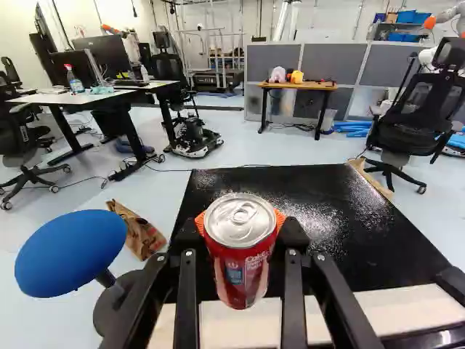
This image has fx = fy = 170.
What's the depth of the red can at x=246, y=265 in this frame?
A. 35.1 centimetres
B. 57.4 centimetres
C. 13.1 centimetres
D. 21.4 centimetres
C

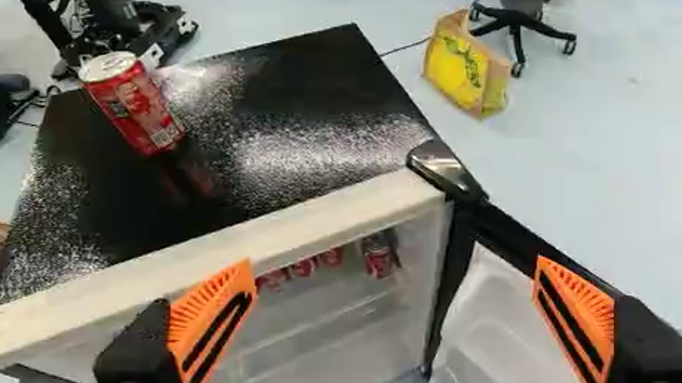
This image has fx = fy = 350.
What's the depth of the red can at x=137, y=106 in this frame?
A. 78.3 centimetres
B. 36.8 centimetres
B

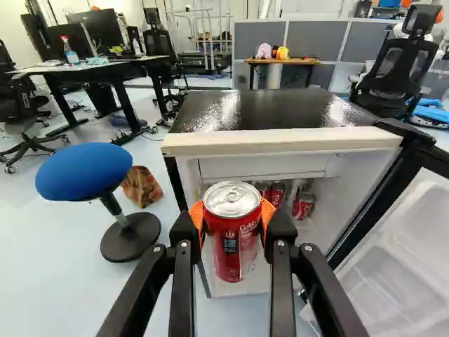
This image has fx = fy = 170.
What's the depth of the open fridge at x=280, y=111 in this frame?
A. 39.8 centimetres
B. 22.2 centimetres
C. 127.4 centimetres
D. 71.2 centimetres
A

